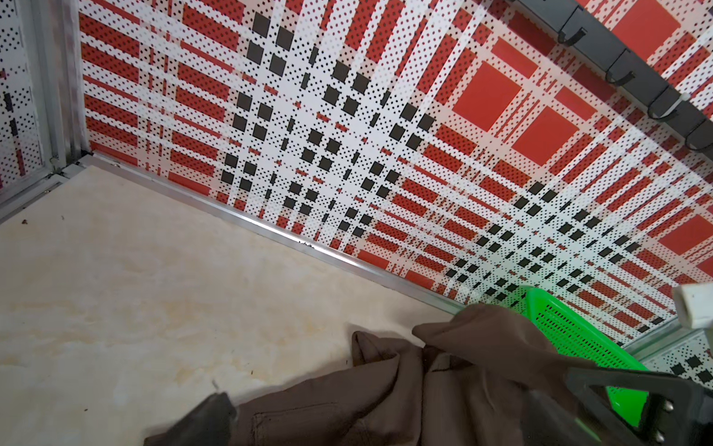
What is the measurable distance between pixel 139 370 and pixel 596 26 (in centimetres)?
60.9

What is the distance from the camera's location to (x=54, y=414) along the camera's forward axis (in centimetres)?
27.8

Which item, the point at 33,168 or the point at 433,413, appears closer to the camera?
the point at 433,413

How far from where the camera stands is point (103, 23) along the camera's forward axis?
16.52 inches

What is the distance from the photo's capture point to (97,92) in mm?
471

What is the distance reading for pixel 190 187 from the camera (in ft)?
1.848

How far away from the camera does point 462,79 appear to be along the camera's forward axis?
426 mm

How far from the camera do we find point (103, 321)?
344 mm

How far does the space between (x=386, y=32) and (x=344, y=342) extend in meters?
0.407

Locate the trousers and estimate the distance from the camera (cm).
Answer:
(358, 438), 34.7 cm

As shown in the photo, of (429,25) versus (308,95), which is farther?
(308,95)

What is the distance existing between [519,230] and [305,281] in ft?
1.356

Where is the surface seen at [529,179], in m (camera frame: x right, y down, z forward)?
(0.298, -0.069, 0.510)

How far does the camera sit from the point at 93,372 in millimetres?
310

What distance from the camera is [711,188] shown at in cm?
47.8

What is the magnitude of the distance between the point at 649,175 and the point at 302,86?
0.571m

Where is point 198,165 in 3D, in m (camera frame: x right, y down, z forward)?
(-0.264, -0.091, 0.538)

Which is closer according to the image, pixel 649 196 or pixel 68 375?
pixel 68 375
